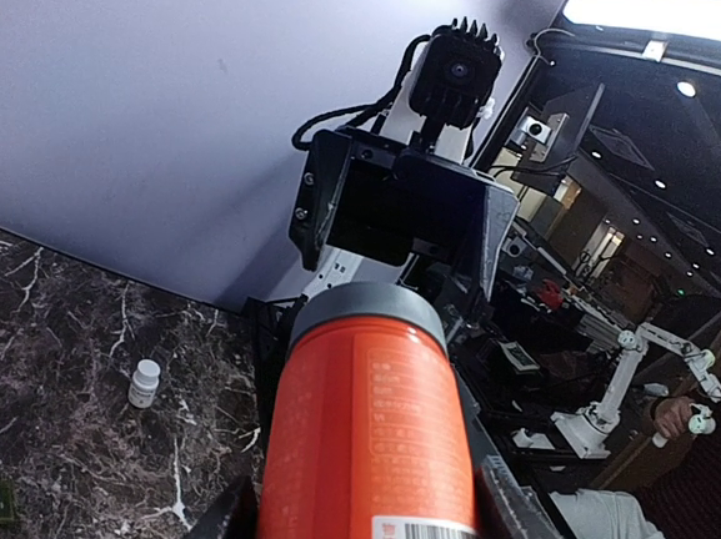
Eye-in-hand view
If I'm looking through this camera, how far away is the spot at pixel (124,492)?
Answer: 35.8 centimetres
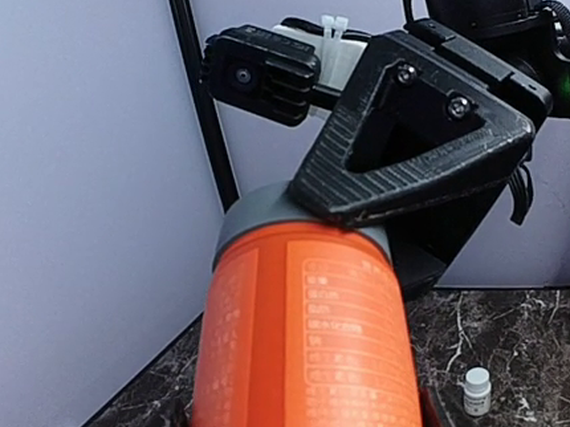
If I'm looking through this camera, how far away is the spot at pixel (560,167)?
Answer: 64.8 centimetres
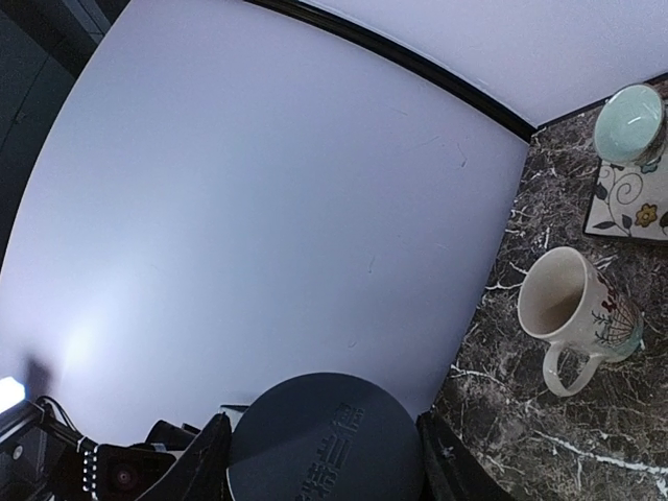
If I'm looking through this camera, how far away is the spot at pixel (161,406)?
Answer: 59.9 centimetres
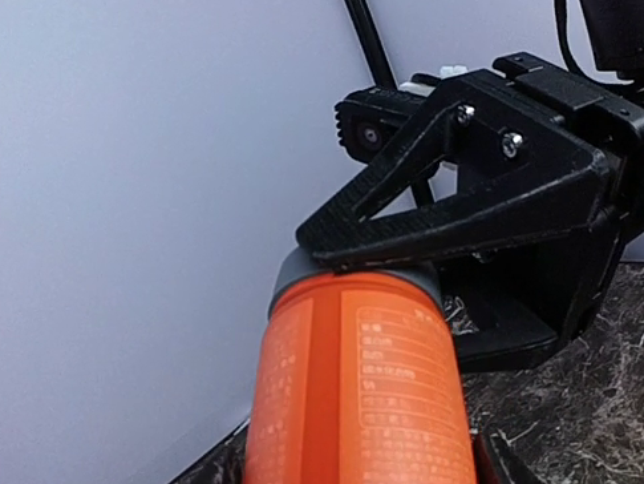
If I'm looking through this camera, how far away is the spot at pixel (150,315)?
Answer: 60.6 centimetres
